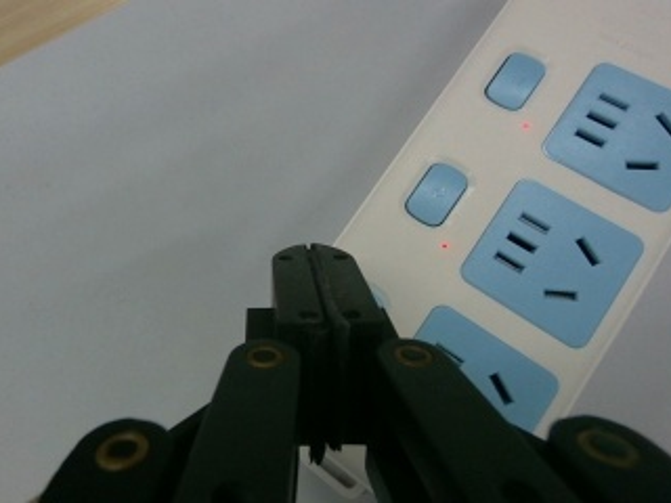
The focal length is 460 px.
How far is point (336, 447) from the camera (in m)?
0.081
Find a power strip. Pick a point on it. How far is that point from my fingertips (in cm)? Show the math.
Where the fingertips would meet: pixel (313, 277), depth ~ 11.2 cm
Power strip: pixel (550, 177), depth ~ 12.1 cm
Forward = object depth - fingertip depth = 12.1 - 11.2 = 0.9 cm
Right of the fingertips ~ 6.5 cm
Down from the fingertips ~ -2.7 cm
Total distance = sqrt(forward**2 + right**2 + down**2) = sqrt(0.9**2 + 6.5**2 + (-2.7)**2) = 7.1 cm
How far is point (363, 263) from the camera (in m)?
0.124
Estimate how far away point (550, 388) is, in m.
0.109
